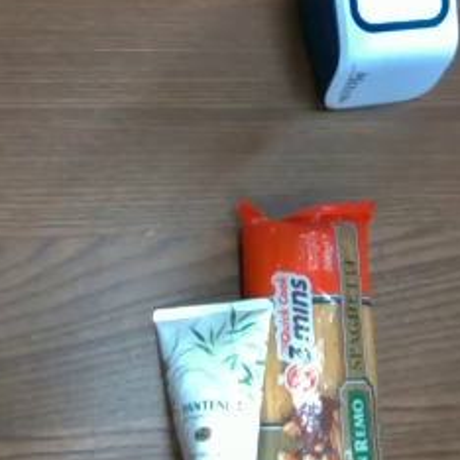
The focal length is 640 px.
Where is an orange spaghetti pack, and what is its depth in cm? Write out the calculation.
Pixel: (305, 250)
Endpoints: (261, 431), (377, 424)
Size in pixels = √((377 - 261)² + (431 - 424)²) = 116 px
Real size ≈ 7.3 cm
Distance = focal length × real size / size in pixels = 640 × 7.3 / 116 = 40.3 cm
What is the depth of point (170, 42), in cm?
45.5
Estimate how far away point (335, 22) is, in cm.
41.7
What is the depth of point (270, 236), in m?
0.40
